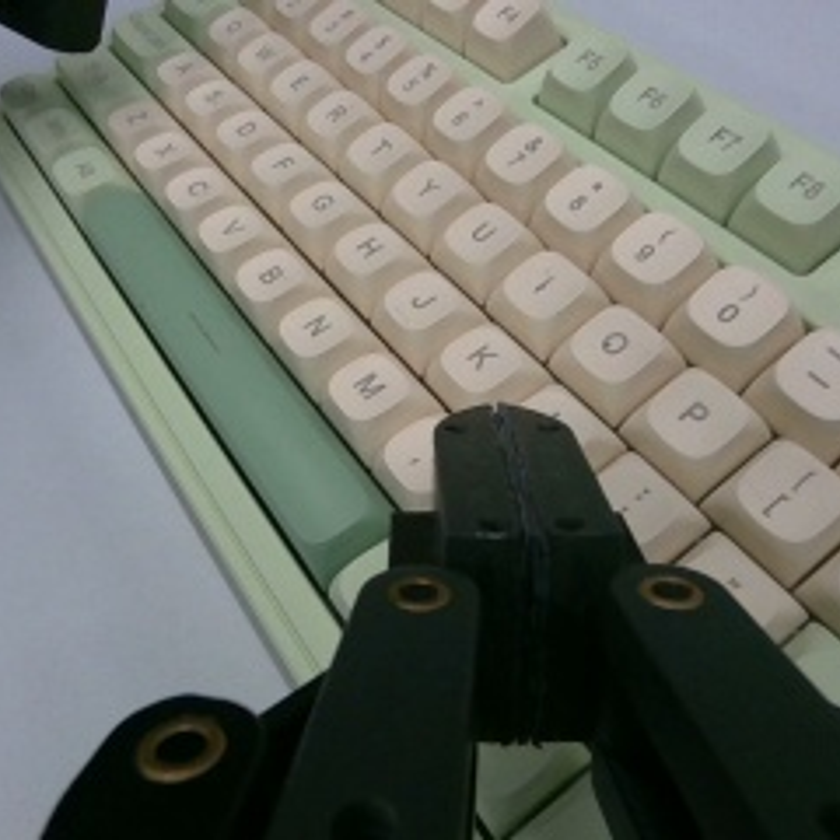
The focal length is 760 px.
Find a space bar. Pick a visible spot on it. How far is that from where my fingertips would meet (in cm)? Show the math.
Where the fingertips would meet: pixel (488, 478), depth ≈ 11.2 cm
Space bar: pixel (320, 495), depth ≈ 12.8 cm
Ahead = object depth − fingertip depth = 12.8 − 11.2 = 1.6 cm
Right of the fingertips ≈ -2.7 cm
Down from the fingertips ≈ 0.4 cm
Total distance = √(ahead² + right² + down²) = √(1.6² + (-2.7)² + 0.4²) = 3.2 cm
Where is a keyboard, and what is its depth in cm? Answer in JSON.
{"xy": [397, 211], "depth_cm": 16.8}
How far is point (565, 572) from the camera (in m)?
0.07
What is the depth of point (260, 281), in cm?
16.1
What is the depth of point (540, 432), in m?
0.10
